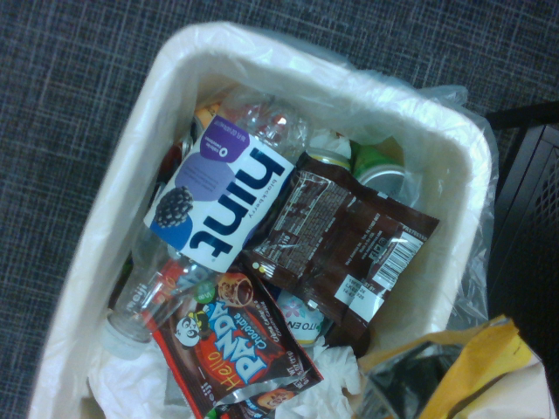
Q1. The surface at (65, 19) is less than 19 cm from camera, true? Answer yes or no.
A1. no

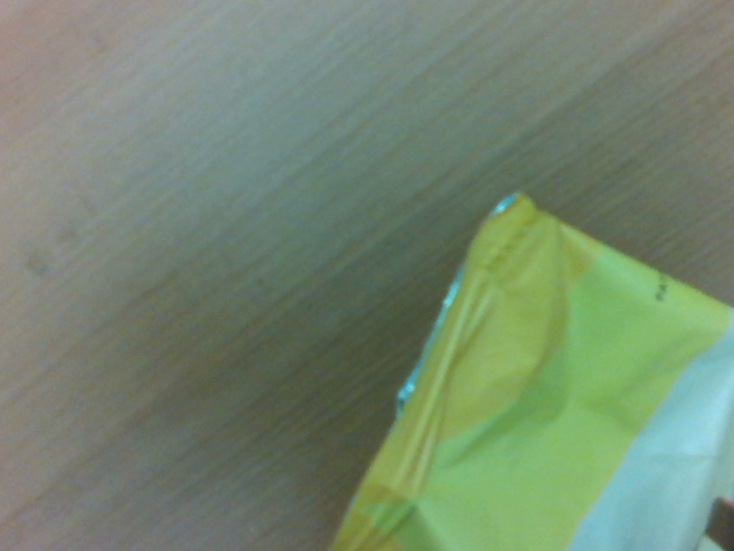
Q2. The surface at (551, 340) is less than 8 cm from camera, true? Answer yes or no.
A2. no

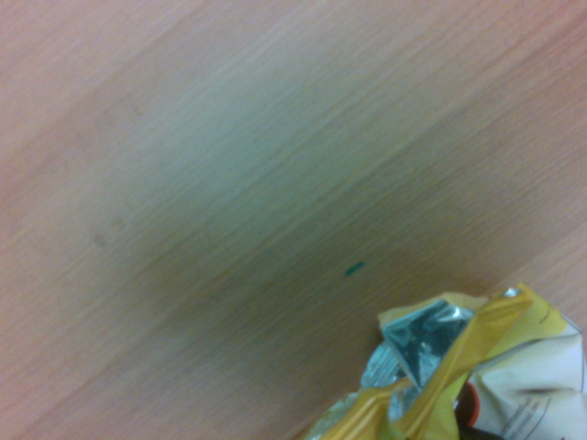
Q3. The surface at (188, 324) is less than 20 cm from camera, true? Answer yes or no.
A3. yes

